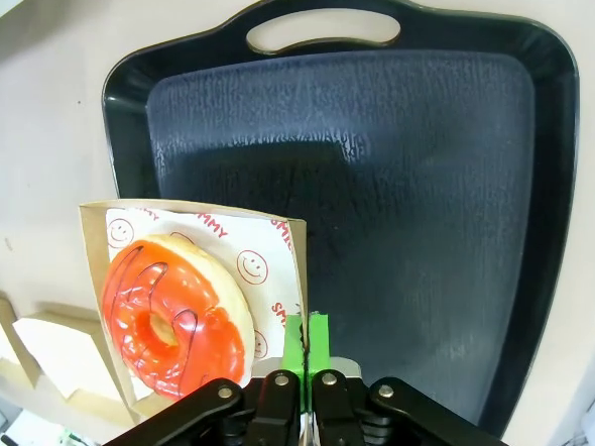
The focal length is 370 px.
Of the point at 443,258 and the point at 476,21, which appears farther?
the point at 443,258

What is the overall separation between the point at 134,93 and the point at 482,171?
227mm

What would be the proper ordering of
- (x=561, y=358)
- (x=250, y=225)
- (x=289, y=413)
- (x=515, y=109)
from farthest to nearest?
(x=561, y=358) > (x=515, y=109) > (x=250, y=225) > (x=289, y=413)

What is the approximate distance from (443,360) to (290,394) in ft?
0.670

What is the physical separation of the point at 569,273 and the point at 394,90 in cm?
18.1

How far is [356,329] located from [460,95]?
0.569 ft

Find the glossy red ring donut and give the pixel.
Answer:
[179, 315]

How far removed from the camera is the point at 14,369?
0.407 metres

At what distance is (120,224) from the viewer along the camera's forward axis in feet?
0.533

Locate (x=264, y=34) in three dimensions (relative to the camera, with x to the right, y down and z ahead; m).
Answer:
(-0.019, -0.110, 0.195)

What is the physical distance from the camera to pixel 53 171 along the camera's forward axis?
0.889 ft

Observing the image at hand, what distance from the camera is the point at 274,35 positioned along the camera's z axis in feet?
0.639

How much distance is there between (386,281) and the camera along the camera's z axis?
0.782 ft

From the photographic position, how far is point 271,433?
78 mm

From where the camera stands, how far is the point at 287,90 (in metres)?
0.208

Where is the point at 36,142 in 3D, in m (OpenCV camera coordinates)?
(-0.233, -0.074, 0.265)

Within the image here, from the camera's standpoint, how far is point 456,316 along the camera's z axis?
238mm

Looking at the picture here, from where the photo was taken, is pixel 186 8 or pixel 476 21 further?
pixel 186 8
